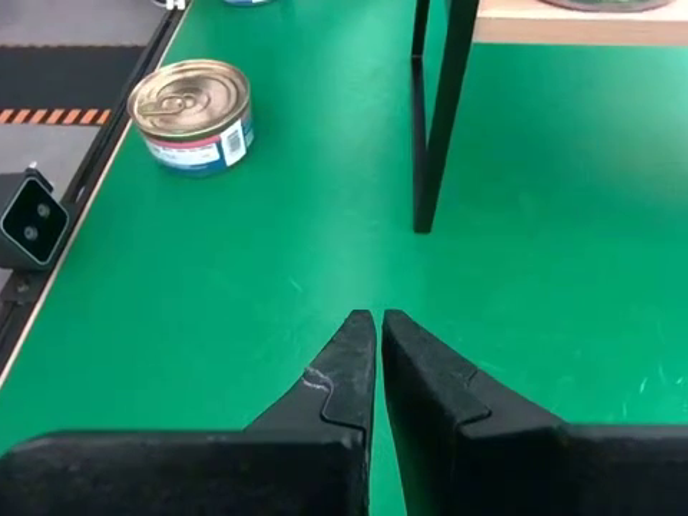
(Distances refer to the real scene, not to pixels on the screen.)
The estimated distance from pixel (x=161, y=294) to pixel (x=446, y=119) is 198mm.
In camera coordinates, pixel (x=621, y=115) has a depth of 379mm.
The real-world distance between pixel (x=265, y=197) and pixel (x=275, y=284) is approximately 75mm.
